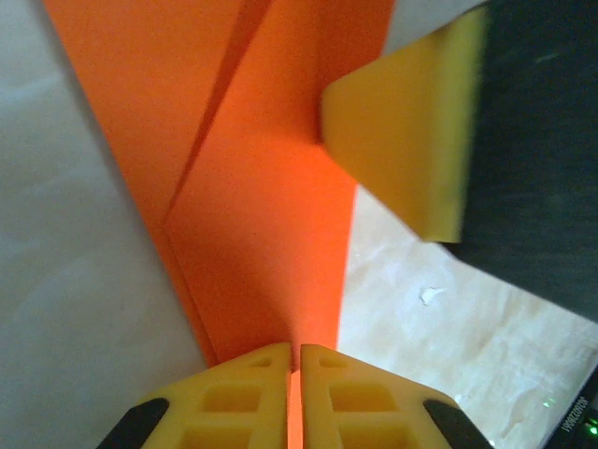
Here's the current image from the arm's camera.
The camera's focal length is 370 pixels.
Estimate depth: pixel (x=178, y=315). Measure in cm.
7.9
How much further from the lens than pixel (x=154, y=21) is pixel (x=554, y=309)? Measure in cm.
17.1
How far away does pixel (x=17, y=224) sit from the point where this was shot? Measure in cm.
5.9
Distance of pixel (x=330, y=322) relative to pixel (x=450, y=404)? Measure in cm.
4.5
pixel (x=450, y=404) vs pixel (x=330, y=322), which is further away
pixel (x=330, y=322)
Is it more than 6 cm from the camera to pixel (x=306, y=52)? Return a boolean.
True
